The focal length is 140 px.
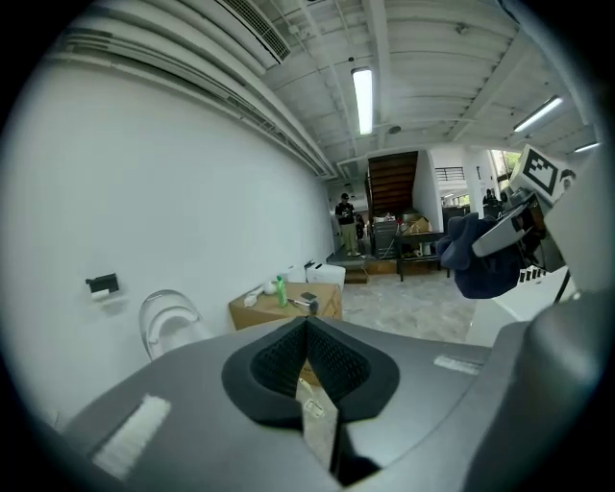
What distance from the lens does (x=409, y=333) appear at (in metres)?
1.133

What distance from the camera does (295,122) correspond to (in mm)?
1443

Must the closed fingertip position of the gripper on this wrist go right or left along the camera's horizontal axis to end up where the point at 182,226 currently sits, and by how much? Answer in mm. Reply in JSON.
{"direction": "left", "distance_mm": 861}

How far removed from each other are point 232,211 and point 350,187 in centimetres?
405.9

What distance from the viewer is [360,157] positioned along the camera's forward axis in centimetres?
263.6

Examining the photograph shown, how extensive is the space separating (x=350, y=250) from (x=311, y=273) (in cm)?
179.7

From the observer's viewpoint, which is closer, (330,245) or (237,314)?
(237,314)

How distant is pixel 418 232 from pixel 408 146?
1.704m

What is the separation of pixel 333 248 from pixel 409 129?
10.719 ft

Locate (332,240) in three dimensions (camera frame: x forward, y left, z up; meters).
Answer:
(4.016, -0.663, 0.125)

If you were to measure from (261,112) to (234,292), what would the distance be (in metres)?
1.798

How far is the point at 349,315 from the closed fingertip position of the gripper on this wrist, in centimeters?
183.9

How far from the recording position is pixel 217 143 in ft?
3.364

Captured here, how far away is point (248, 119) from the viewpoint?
1.237 m

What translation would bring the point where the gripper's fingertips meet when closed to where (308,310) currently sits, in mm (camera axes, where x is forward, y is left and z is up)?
(752, 10, -358)

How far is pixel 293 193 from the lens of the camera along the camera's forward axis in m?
2.245

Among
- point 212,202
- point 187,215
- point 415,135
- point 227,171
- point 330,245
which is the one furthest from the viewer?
point 330,245

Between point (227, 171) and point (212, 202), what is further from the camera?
point (227, 171)

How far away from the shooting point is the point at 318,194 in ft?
11.045

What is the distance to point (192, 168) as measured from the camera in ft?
2.769

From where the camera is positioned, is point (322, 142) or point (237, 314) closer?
point (237, 314)

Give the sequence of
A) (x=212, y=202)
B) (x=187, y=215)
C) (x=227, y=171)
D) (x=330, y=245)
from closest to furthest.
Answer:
(x=187, y=215) → (x=212, y=202) → (x=227, y=171) → (x=330, y=245)

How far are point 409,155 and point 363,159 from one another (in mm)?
1178

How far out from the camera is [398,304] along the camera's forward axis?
66.33 inches

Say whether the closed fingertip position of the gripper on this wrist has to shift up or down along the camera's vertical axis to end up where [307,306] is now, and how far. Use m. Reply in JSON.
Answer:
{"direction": "down", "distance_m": 0.354}

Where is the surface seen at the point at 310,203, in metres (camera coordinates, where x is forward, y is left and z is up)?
(2.870, -0.034, 0.850)

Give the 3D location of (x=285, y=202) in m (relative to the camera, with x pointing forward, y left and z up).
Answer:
(2.027, 0.335, 0.618)
